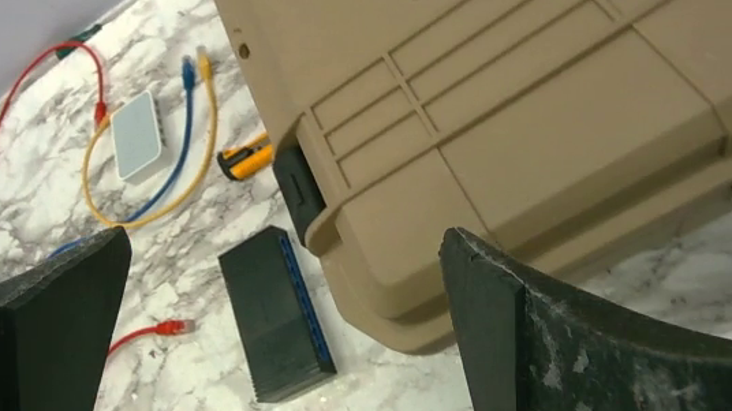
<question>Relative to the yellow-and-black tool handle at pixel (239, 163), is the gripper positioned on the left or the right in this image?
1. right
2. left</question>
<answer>1</answer>
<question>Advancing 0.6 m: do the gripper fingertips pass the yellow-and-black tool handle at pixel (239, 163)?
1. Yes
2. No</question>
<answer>1</answer>
